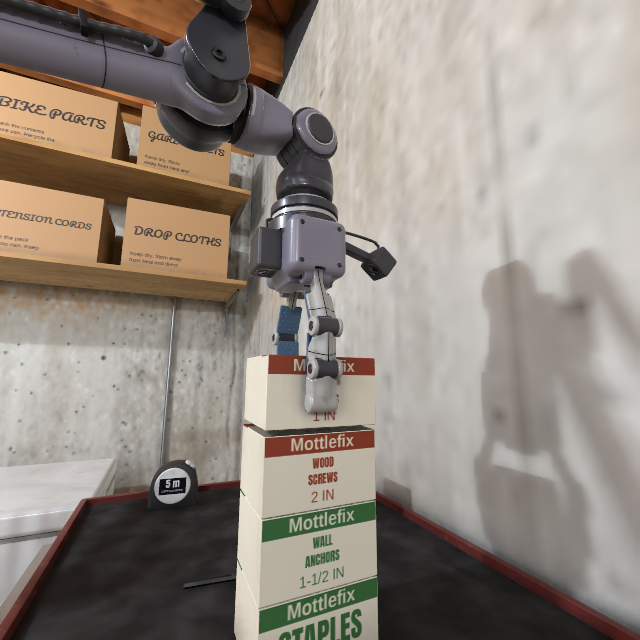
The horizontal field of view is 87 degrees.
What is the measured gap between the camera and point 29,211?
3.710ft

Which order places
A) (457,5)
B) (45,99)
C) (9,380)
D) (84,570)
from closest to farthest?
(84,570) → (457,5) → (45,99) → (9,380)

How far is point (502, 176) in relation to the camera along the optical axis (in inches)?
16.54

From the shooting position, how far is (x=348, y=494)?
262mm

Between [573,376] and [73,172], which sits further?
[73,172]

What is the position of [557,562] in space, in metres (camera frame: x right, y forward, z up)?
(0.234, 0.331, -0.239)

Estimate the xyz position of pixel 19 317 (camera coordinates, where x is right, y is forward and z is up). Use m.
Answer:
(-1.196, 1.339, 0.010)

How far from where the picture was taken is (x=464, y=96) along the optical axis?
48.7 cm

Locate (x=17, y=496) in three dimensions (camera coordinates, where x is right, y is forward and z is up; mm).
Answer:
(-793, 882, -463)

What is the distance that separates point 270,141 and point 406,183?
1.206ft

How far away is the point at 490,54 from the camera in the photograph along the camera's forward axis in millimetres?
451

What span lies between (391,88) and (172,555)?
839 millimetres

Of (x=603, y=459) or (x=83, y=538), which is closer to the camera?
(x=603, y=459)

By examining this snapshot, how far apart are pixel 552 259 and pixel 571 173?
88mm

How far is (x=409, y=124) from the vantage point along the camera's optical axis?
601 millimetres

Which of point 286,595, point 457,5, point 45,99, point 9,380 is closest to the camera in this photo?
point 286,595

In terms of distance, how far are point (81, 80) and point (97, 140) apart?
1324 mm

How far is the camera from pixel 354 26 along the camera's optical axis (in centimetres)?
83.3

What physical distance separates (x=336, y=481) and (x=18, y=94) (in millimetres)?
1670

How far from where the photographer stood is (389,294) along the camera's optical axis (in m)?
0.62

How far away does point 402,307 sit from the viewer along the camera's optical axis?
0.58m

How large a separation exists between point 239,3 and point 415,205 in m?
0.40
